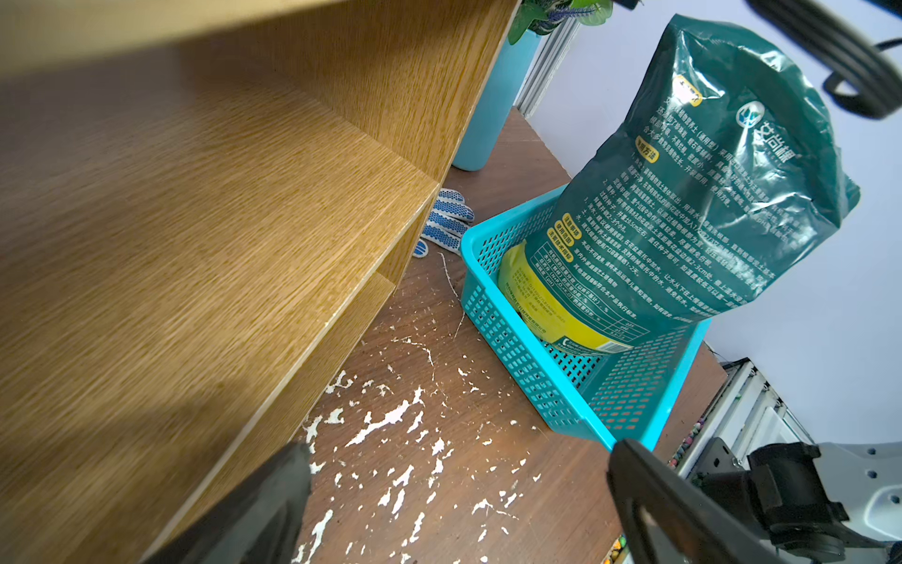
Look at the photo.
Q: Which direction, left or right, aligns the end effector with the bag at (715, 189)?
[A] left [B] right
A: B
Q: teleop check: sideways distance from claw to the blue basket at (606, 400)?
[A] left: 7.3 inches [B] right: 7.3 inches
A: B
Q: Teleop check — nudging the hand 16 inches forward, would it still be short of the bag?
[A] No [B] Yes
A: A
Q: How far up or down in the gripper frame must the TCP shift to be aligned with the bag?
[A] down: 1.2 inches [B] up: 1.2 inches
A: B
Q: would 20 inches of forward travel leave the gripper short of the blue basket
[A] Yes [B] No
A: B
